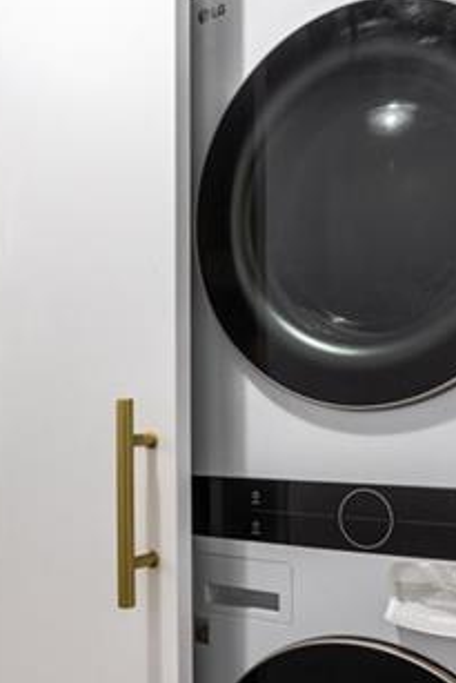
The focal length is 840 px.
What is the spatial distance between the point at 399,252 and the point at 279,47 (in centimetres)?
38

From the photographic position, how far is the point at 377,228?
3.93 ft

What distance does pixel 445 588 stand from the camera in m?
1.09

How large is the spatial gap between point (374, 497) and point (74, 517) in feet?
1.70

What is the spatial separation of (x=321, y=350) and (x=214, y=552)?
0.38m

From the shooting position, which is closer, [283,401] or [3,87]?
[283,401]

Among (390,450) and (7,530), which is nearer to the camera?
(390,450)

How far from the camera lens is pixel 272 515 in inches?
49.8

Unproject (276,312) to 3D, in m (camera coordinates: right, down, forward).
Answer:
(0.08, -0.04, 1.29)

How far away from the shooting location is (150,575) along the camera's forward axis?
4.18 ft

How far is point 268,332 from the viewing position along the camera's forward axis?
4.22 ft

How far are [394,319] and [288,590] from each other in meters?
0.44

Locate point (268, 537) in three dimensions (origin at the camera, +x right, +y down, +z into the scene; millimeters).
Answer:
(63, 304, 1266)

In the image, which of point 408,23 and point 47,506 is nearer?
point 408,23

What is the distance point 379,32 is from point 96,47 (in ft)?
1.52

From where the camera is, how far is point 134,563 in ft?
4.12

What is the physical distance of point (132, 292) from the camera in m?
1.32

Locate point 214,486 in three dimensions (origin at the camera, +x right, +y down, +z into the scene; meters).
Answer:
(-0.02, 0.24, 1.34)

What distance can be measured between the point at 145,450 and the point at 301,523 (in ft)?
0.87

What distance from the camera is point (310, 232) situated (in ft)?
4.15

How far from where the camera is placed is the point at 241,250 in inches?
52.4
